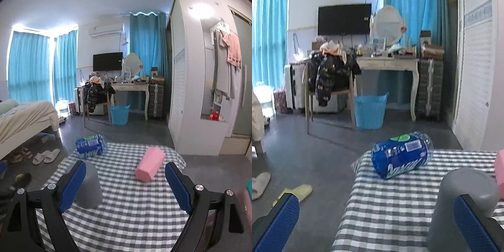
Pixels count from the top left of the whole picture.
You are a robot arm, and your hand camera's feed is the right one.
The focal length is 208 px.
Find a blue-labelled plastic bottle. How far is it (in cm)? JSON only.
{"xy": [402, 154], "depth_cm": 36.6}
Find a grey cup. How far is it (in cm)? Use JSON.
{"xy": [447, 220], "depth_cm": 19.5}
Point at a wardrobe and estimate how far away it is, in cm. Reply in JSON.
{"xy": [491, 43], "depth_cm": 103.8}
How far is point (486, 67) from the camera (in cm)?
116.5
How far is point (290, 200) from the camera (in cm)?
9.8
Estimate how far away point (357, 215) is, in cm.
28.9
